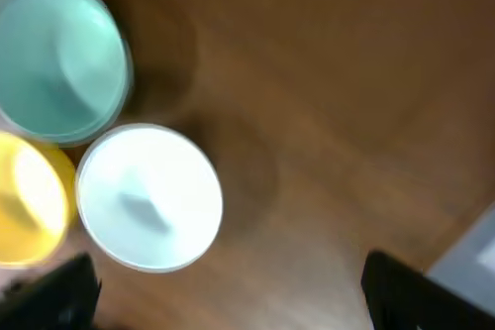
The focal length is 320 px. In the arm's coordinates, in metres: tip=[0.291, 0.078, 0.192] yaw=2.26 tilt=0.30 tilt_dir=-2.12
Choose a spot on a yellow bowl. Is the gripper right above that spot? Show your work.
Yellow bowl: at (2, 187)
Going straight down, the gripper lands at: (254, 153)
Error right in the picture ≈ -0.251 m
Error up in the picture ≈ -0.041 m
Picture right, in the arm's axes = (cos(yaw), sin(yaw)) = (cos(2.26), sin(2.26)) = (-0.636, 0.772)
Picture up, in the arm's axes = (-sin(yaw), cos(yaw)) = (-0.772, -0.636)
Move = error right × picture right + error up × picture up = -0.251 × (-0.636, 0.772) + (-0.041) × (-0.772, -0.636) = (0.191, -0.168) m
Target = tip + move = (0.291, 0.078) + (0.191, -0.168) = (0.482, -0.090) m
Distance to move = √(0.191² + (-0.168)²) = 0.254 m
Lined up (within 0.02 m)? 0.254 ≥ 0.02, so no
